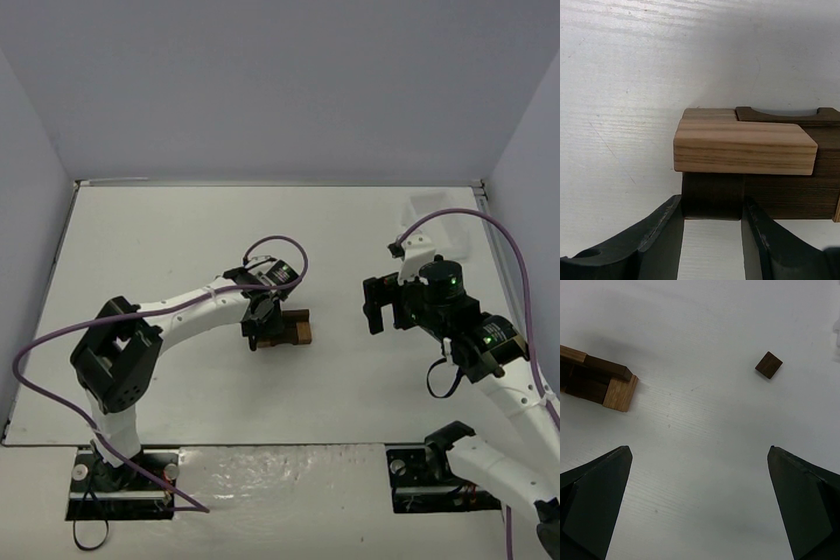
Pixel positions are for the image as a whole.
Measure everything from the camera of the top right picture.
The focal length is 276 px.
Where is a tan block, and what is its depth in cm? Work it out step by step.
Location: (744, 147)
Opposite edges: (673, 139), (816, 143)
Size in pixels = √((816 - 673)² + (143 - 139)²) = 143 px
Real size ≈ 5.8 cm
Distance from the camera = focal length × real size / size in pixels = 276 × 5.8 / 143 = 11.2 cm
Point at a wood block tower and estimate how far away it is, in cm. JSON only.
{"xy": [810, 159], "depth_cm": 11.4}
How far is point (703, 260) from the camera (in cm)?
21.4
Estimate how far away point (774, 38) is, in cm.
14.7
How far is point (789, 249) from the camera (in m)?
0.08
